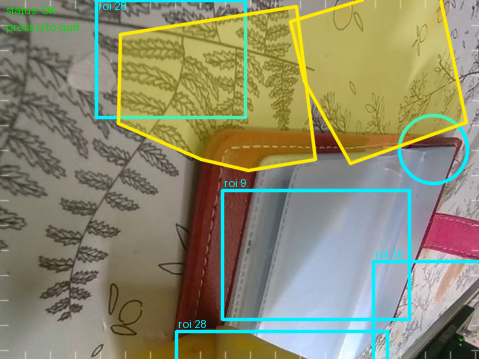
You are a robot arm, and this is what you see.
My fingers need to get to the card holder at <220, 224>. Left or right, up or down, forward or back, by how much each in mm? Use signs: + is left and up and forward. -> -1, 35, 1
